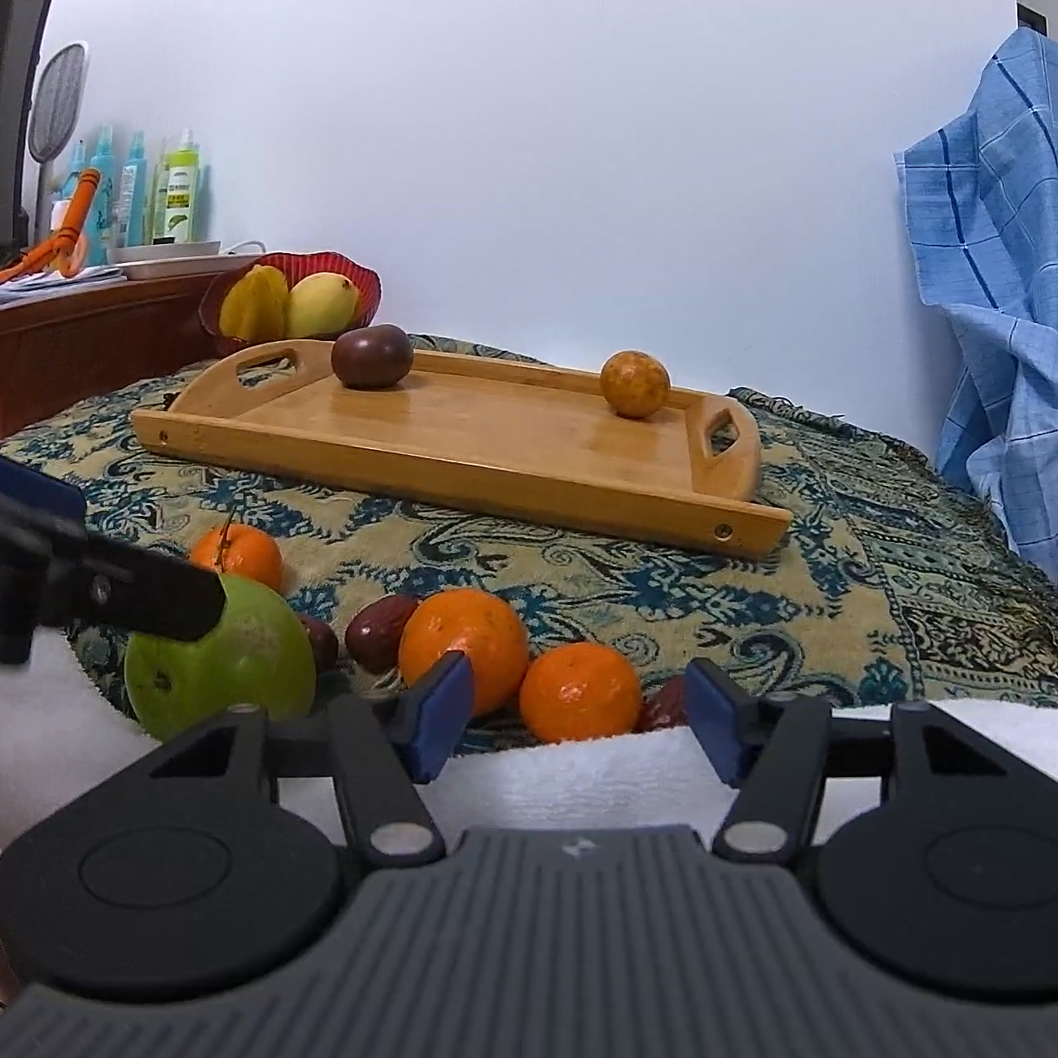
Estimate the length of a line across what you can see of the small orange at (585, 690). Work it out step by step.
True span ~ 3.5 cm
Opposite edges: (519, 700), (638, 683)
Span in pixels = sqrt((638 - 519)**2 + (700 - 683)**2) = 120 px
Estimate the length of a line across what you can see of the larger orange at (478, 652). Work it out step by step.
True span ~ 3.9 cm
Opposite edges: (408, 620), (524, 674)
Span in pixels = sqrt((524 - 408)**2 + (674 - 620)**2) = 128 px
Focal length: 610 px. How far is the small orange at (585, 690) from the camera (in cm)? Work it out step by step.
Depth = focal length * true span / span in pixels = 610 * 3.5 / 120 = 17.8 cm
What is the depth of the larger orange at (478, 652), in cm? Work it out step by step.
Depth = focal length * true span / span in pixels = 610 * 3.9 / 128 = 18.6 cm
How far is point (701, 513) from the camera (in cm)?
27.1
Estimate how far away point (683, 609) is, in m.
0.242
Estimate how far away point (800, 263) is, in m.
0.696
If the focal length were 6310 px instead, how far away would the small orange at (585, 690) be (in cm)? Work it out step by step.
Depth = focal length * true span / span in pixels = 6310 * 3.5 / 120 = 184.0 cm
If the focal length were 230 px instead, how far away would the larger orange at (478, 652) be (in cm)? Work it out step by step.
Depth = focal length * true span / span in pixels = 230 * 3.9 / 128 = 7.0 cm
